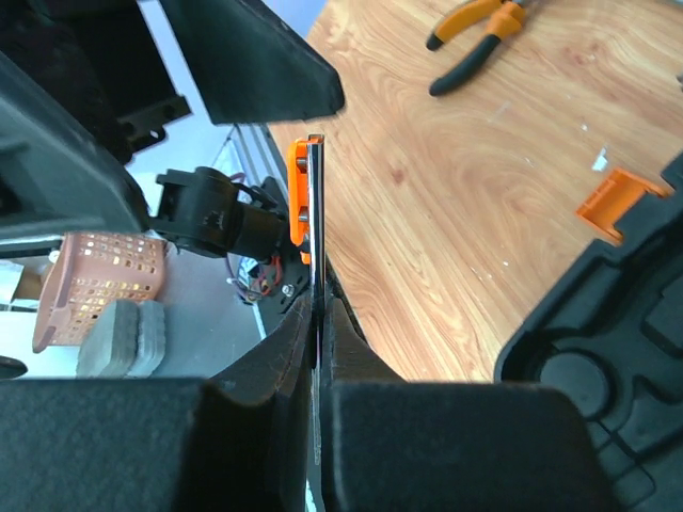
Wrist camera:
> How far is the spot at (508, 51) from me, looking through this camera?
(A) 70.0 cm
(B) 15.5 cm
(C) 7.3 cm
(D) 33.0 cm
(D)
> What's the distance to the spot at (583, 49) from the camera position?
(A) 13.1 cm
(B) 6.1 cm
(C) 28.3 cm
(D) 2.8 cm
(C)
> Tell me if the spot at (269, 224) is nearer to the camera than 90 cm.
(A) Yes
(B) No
(A)
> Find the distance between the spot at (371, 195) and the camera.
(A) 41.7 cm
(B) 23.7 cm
(A)
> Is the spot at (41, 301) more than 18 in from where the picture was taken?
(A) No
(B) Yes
(B)
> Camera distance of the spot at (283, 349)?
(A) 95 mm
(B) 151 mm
(A)
